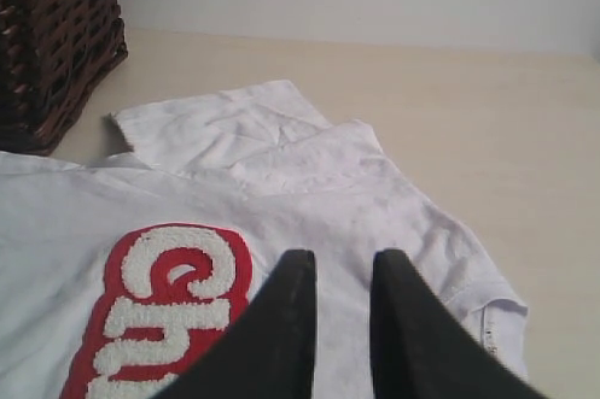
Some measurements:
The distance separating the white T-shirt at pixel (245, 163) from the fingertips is 36.3cm.
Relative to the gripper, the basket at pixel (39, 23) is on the left.
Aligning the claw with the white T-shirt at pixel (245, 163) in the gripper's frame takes 7.3cm to the left and 12.1cm down.
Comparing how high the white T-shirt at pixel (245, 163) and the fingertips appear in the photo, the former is higher.
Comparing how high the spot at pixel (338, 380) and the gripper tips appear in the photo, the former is lower.
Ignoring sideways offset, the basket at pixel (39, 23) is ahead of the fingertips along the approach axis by 32.5cm.
